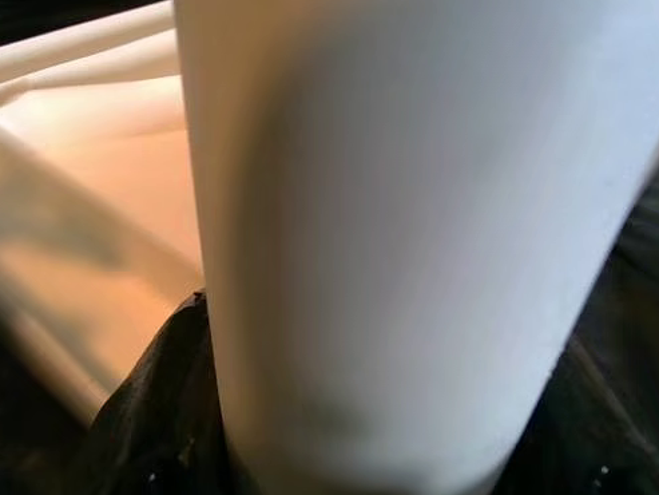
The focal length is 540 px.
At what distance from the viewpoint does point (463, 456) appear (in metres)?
0.058

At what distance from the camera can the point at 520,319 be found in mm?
53

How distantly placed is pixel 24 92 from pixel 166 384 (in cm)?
24.7

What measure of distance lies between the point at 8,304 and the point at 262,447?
14.8 centimetres

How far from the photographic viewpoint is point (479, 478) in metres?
0.062

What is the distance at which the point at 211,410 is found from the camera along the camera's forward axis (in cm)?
6.2

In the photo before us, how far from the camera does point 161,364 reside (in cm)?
6.6

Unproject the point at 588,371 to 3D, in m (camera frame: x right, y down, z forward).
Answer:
(0.030, 0.014, 0.063)

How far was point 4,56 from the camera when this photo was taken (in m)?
0.270

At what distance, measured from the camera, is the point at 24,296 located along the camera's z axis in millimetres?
174

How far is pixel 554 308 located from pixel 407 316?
15 mm

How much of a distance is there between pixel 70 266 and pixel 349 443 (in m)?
0.166

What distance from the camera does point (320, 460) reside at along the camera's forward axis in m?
0.057

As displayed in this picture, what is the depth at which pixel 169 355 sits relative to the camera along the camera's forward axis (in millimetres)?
67

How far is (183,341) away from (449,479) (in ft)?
0.117

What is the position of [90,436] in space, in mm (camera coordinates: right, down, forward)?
(-27, 22, 60)

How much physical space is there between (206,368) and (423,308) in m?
0.029

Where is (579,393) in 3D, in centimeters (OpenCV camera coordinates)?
(2.8, 1.6, 6.1)
